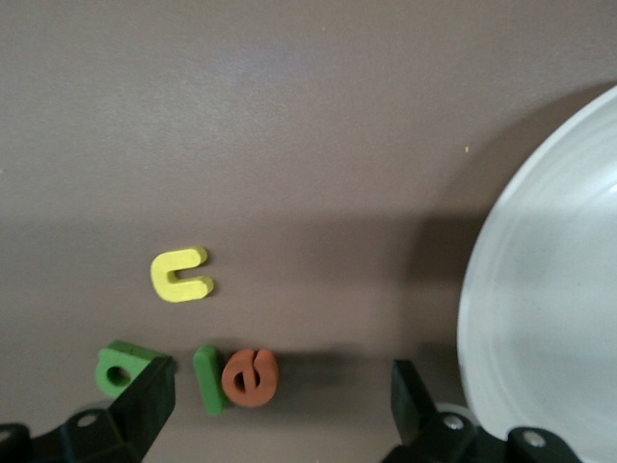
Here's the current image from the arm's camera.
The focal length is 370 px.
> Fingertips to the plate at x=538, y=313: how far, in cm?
11.1
